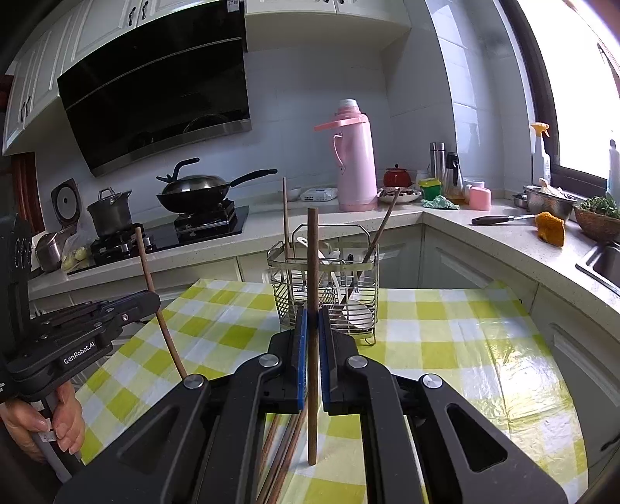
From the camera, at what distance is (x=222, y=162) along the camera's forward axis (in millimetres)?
1060

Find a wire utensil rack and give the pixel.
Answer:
[326, 291]

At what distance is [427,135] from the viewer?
33.91 inches

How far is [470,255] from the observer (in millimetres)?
532

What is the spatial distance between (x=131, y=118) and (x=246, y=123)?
56.0 centimetres

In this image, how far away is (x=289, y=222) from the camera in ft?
2.374

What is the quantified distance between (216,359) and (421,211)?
0.682 meters

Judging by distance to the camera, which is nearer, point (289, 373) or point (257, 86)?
point (289, 373)

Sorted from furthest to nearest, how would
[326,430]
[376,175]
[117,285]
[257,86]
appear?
[376,175] > [257,86] > [117,285] > [326,430]

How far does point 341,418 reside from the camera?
0.238 metres

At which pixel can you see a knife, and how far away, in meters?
[500, 220], 0.488 meters

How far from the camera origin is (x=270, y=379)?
0.072 m

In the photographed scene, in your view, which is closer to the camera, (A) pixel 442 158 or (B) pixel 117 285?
(B) pixel 117 285

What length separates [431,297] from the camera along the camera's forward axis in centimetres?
43.8

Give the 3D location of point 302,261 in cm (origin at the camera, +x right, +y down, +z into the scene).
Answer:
(-1.2, 0.7, 32.7)

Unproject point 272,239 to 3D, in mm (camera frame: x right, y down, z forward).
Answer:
(-103, -45, 621)

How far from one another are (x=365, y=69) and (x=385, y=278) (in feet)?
3.657

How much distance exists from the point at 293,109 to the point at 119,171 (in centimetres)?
99.6

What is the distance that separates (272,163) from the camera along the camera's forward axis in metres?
1.110
